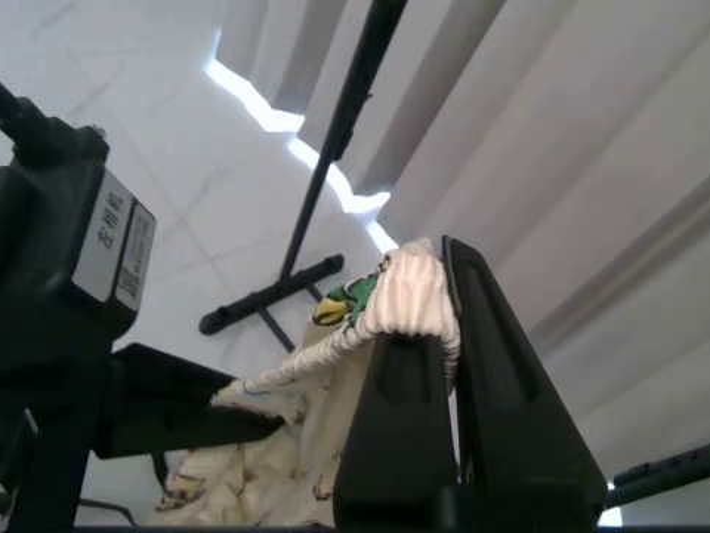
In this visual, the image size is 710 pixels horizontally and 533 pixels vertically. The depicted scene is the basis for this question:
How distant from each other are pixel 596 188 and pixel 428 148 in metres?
0.42

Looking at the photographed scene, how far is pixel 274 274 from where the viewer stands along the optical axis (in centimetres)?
120.3

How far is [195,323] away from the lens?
3.528 feet

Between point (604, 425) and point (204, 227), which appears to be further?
point (204, 227)

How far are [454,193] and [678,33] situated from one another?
52.6cm

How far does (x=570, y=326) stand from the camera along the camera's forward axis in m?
0.99

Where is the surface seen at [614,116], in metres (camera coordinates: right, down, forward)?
(0.450, -0.261, 0.784)

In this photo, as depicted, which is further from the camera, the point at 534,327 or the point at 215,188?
the point at 215,188

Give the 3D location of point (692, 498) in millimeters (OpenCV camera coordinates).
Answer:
(682, 469, 892)

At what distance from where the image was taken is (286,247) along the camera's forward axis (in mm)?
1258

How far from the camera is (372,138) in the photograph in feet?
4.07

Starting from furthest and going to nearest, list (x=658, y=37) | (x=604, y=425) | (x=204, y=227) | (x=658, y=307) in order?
1. (x=204, y=227)
2. (x=604, y=425)
3. (x=658, y=307)
4. (x=658, y=37)

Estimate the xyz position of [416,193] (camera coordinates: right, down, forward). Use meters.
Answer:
(0.157, -0.186, 1.200)

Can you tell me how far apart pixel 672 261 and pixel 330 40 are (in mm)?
949

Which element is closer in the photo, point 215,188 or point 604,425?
point 604,425

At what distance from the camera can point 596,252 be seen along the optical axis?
35.02 inches

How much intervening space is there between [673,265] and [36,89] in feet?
4.92

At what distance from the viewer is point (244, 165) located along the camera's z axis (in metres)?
1.37

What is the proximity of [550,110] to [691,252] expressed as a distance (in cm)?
35.6

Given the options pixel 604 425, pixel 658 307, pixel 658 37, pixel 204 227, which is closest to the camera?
pixel 658 37

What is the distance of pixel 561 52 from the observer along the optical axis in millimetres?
817

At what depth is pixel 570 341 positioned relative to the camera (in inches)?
39.15

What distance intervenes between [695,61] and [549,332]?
592mm
